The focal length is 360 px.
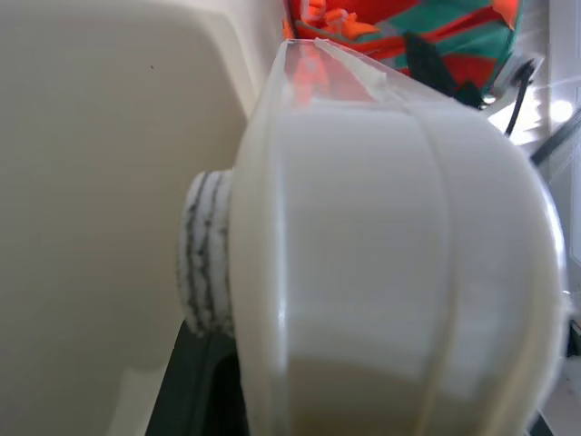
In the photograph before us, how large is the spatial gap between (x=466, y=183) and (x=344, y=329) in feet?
0.113

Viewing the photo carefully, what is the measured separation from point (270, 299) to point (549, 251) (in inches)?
2.04

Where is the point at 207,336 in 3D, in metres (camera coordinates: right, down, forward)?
(-0.017, 0.024, 0.072)

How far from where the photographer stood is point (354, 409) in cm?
6.3

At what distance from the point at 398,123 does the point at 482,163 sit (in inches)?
0.69

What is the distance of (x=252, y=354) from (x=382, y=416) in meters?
0.026

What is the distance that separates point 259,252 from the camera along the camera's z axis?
0.206 ft

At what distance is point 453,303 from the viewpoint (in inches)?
2.48

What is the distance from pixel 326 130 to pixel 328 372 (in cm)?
4.5

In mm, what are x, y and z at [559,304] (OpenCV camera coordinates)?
(49, 16, 65)

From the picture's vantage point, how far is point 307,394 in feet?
0.205

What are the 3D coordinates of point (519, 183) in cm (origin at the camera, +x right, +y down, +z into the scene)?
(4.4, -0.7, 6.8)

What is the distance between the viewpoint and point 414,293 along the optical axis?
6.3cm

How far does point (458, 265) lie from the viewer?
6.3 cm

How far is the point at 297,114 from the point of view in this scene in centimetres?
7.2

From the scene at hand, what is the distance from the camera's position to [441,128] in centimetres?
7.1

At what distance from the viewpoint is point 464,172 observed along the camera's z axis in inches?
2.61

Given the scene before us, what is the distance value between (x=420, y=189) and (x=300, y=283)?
28 mm
